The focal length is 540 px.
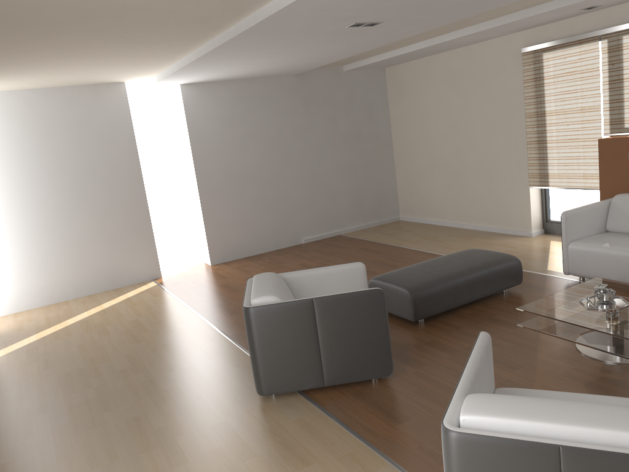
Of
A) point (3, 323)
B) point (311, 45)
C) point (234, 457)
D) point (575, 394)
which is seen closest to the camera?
point (575, 394)

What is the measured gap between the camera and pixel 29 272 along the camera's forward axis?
662 cm

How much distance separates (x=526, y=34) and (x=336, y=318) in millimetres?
4768

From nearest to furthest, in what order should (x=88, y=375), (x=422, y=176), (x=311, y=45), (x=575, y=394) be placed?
(x=575, y=394) < (x=88, y=375) < (x=311, y=45) < (x=422, y=176)

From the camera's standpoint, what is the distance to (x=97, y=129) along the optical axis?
22.4 feet

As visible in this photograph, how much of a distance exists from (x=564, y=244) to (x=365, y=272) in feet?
6.99

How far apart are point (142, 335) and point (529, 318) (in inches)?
136

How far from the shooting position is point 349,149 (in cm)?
865

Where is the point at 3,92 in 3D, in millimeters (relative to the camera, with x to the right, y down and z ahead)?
(-3594, -1657, 6293)

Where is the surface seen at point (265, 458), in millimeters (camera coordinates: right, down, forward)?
(-267, 1200, 2945)

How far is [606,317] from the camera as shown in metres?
3.36

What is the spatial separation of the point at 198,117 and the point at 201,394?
4606mm

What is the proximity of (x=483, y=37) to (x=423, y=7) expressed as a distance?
272cm

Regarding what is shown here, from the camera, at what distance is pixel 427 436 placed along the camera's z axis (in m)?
2.94

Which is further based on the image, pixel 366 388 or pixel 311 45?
pixel 311 45

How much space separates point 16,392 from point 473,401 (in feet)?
12.4

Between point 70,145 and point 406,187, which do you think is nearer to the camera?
point 70,145

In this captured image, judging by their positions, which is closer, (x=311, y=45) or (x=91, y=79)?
(x=311, y=45)

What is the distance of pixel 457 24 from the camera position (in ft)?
19.2

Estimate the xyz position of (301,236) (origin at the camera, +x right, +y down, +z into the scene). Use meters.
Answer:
(-0.19, 0.01, 8.40)

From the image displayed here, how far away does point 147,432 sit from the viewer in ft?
11.1

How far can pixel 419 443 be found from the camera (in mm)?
2892

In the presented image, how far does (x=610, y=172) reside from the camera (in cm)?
577
